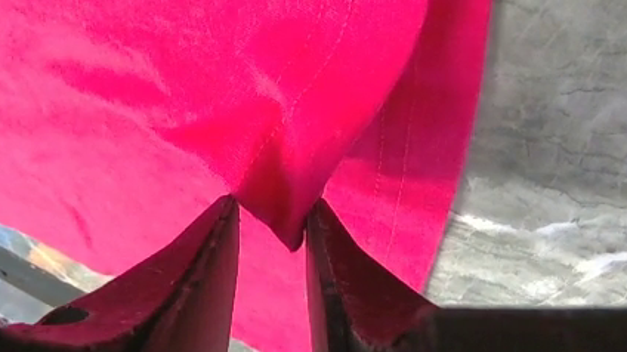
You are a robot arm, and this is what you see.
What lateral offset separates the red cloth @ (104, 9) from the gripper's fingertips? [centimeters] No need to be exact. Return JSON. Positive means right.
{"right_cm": -5}

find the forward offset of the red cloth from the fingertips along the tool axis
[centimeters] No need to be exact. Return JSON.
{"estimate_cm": 5}

